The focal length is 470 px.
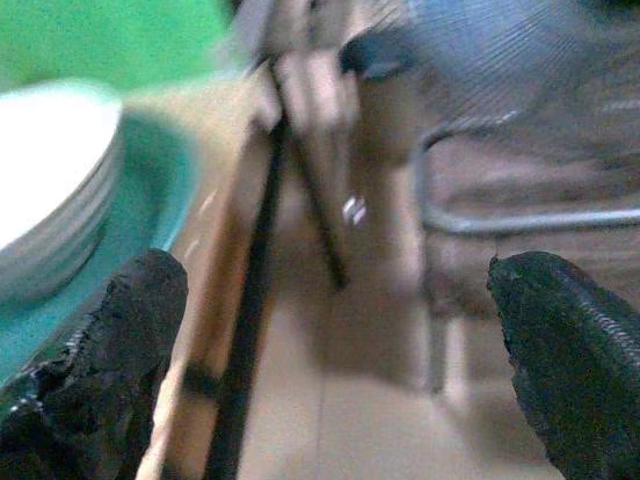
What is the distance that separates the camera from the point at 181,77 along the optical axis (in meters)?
0.392

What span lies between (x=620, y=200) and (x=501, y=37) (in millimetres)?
245

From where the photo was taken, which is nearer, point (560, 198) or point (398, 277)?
point (560, 198)

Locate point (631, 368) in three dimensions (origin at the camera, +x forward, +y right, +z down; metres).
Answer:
(0.062, 0.040, 0.017)

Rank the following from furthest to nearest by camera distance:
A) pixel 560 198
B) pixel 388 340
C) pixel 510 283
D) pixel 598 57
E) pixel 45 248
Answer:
pixel 388 340, pixel 560 198, pixel 598 57, pixel 45 248, pixel 510 283

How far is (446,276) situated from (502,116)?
198 millimetres

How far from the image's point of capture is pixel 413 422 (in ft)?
2.698

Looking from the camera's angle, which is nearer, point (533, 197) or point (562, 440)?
point (562, 440)

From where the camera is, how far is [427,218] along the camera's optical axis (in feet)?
1.926

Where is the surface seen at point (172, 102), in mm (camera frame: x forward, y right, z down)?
(386, -123, -115)

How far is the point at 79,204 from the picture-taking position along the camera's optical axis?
205mm

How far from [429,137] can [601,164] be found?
22.0 cm

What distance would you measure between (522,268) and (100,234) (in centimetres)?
21.3

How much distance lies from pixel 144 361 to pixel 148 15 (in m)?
0.353

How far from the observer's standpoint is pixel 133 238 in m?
0.237

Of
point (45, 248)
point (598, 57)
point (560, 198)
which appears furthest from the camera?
point (560, 198)

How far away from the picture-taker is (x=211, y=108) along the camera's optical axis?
36.1cm

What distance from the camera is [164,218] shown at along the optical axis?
22.7 cm

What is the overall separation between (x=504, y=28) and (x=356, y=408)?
663mm

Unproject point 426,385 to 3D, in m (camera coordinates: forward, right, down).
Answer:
(0.854, 0.190, 0.261)

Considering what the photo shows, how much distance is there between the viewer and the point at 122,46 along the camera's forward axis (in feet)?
1.225

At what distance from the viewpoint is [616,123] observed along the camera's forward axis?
522 millimetres

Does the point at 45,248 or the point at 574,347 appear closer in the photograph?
the point at 574,347
